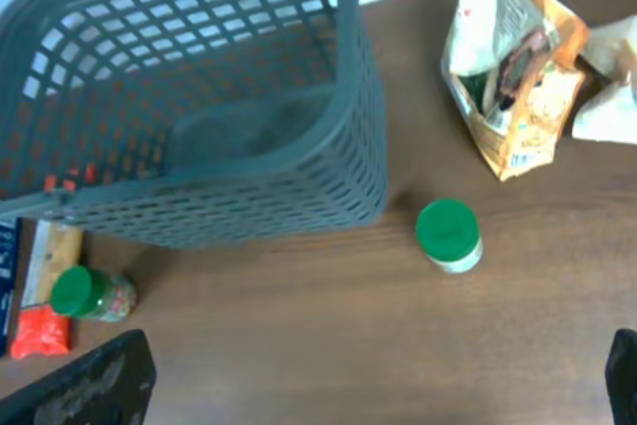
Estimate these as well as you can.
To grab the green-lidded jar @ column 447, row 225, should the gripper head left or right in the camera's view?
A. left B. right
=> B
With x increasing rightward, is the step dx from the snack bag @ column 518, row 37 to the image centre positive?
A. yes B. no
=> B
After exchanging the two side halves of this picture, would the left half contain the green-lidded jar?
A. no B. yes
=> B
